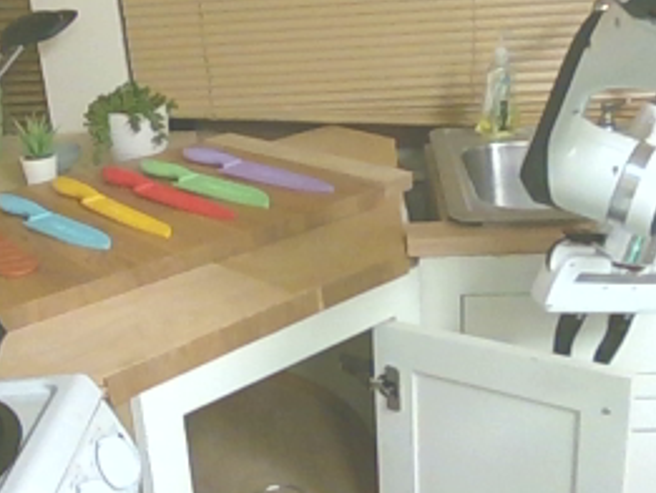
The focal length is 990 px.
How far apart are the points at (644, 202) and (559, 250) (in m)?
0.145
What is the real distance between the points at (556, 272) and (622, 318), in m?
0.140
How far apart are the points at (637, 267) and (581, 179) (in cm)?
17.7
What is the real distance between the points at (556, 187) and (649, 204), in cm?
9.6
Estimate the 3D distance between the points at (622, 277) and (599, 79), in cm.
33.0
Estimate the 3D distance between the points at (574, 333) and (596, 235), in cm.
12.9
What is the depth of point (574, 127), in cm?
99.7
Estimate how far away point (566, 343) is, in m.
1.197
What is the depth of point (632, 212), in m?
1.017
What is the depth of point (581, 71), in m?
0.927
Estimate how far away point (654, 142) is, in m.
1.032
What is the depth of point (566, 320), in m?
1.186
